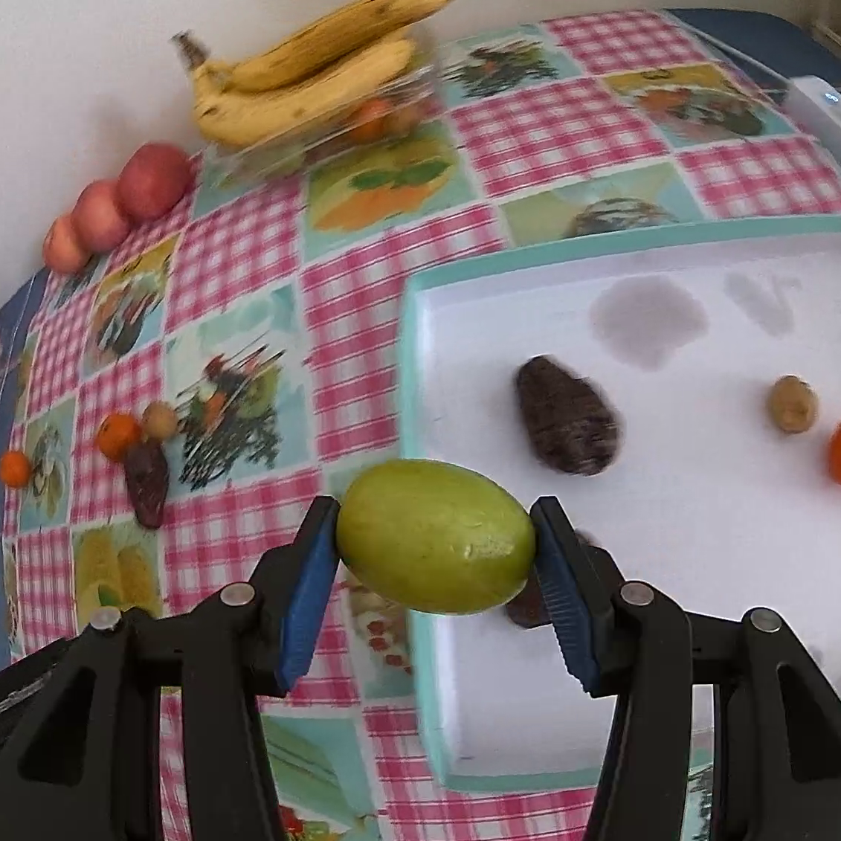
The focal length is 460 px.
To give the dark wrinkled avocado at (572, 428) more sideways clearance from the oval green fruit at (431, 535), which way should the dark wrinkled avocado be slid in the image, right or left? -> right
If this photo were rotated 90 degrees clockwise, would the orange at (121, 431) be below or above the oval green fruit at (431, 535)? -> above
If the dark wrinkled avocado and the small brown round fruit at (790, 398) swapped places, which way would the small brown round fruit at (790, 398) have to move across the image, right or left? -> left
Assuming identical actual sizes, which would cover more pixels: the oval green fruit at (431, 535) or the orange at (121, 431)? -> the oval green fruit
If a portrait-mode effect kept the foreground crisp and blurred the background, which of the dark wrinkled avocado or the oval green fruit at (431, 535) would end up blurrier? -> the dark wrinkled avocado
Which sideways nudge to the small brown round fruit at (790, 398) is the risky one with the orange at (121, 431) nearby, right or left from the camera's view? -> left
